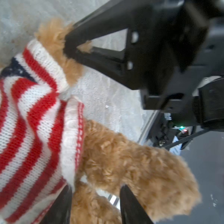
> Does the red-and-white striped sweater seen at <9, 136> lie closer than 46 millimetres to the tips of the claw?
no
